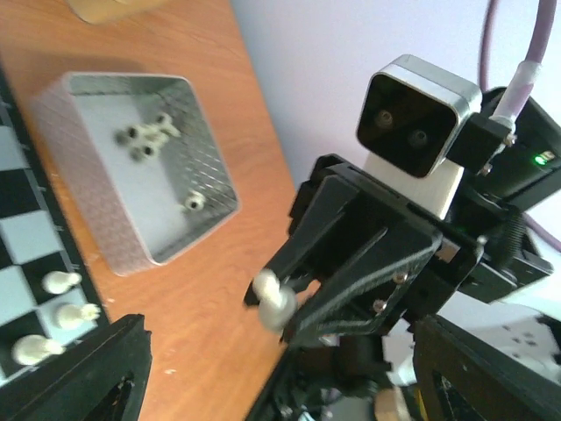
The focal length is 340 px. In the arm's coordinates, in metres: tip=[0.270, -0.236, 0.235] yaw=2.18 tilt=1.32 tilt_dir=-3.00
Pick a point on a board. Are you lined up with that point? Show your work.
Board: pixel (38, 245)
Where the gripper would land if lowered straight down: (282, 337)
Offset right in the picture ≈ 0.011 m (measured parallel to the ground, though from here the point appears left of the landing spot)
Offset up in the picture ≈ 0.092 m
Picture right, in the arm's axes = (cos(yaw), sin(yaw)) = (cos(2.18), sin(2.18)) = (-0.572, 0.820)
Picture up, in the arm's axes = (-sin(yaw), cos(yaw)) = (-0.820, -0.572)
Move = offset right × picture right + offset up × picture up = 0.011 × (-0.572, 0.820) + 0.092 × (-0.820, -0.572) = (-0.082, -0.044) m
Target = tip + move = (0.270, -0.236) + (-0.082, -0.044) = (0.188, -0.280) m
Distance to move = √((-0.082)² + (-0.044)²) = 0.093 m
Lined up (within 0.02 m)? 0.093 ≥ 0.02, so no
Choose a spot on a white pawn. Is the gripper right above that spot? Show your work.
White pawn: pixel (57, 282)
Where the gripper would land if lowered straight down: (282, 337)
Offset right in the picture ≈ 0.030 m (measured parallel to the ground, though from here the point appears left of the landing spot)
Offset up in the picture ≈ 0.069 m
Picture right, in the arm's axes = (cos(yaw), sin(yaw)) = (cos(2.18), sin(2.18)) = (-0.572, 0.820)
Picture up, in the arm's axes = (-sin(yaw), cos(yaw)) = (-0.820, -0.572)
Move = offset right × picture right + offset up × picture up = 0.030 × (-0.572, 0.820) + 0.069 × (-0.820, -0.572) = (-0.074, -0.015) m
Target = tip + move = (0.270, -0.236) + (-0.074, -0.015) = (0.196, -0.251) m
Distance to move = √((-0.074)² + (-0.015)²) = 0.076 m
Lined up (within 0.02 m)? 0.076 ≥ 0.02, so no
